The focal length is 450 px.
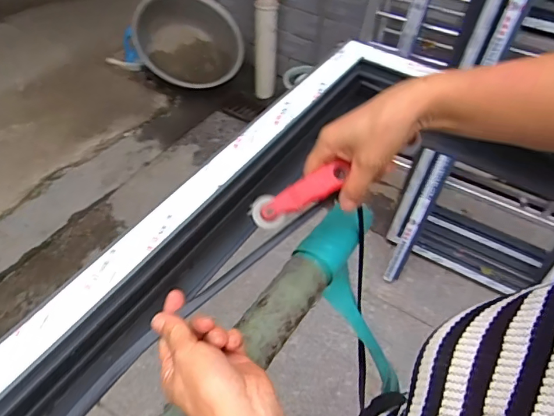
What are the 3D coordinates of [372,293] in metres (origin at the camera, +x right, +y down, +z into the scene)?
(0.362, 0.332, 1.709)

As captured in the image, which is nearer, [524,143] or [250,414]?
[250,414]

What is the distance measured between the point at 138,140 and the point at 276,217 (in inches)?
75.73

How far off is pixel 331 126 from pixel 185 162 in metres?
1.772

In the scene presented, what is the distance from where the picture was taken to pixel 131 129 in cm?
224.0

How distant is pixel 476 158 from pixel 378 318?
3.811 feet

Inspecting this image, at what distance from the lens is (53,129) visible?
209.9cm

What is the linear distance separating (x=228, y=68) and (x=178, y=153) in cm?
69.9

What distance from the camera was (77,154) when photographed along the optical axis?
2086mm

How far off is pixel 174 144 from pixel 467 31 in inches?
53.71

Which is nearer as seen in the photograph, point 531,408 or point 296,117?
point 531,408

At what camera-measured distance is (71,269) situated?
1.682m

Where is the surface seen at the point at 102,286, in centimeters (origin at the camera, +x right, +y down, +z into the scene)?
(-14.5, 6.5, 35.8)

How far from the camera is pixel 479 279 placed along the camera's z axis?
177.1 cm

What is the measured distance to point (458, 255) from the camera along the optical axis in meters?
1.821

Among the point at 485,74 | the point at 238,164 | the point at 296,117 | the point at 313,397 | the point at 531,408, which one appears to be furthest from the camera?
the point at 313,397

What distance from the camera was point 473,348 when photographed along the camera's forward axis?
0.995 feet

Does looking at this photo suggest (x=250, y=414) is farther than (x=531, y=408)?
Yes

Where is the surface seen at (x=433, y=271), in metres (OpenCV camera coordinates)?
(0.617, 0.255, 1.789)

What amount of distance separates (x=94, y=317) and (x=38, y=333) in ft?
0.139

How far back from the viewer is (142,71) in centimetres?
253.3

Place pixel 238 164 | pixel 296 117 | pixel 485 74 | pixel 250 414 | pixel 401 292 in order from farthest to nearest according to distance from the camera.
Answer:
pixel 401 292 > pixel 296 117 > pixel 238 164 > pixel 485 74 > pixel 250 414

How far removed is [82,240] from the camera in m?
1.784
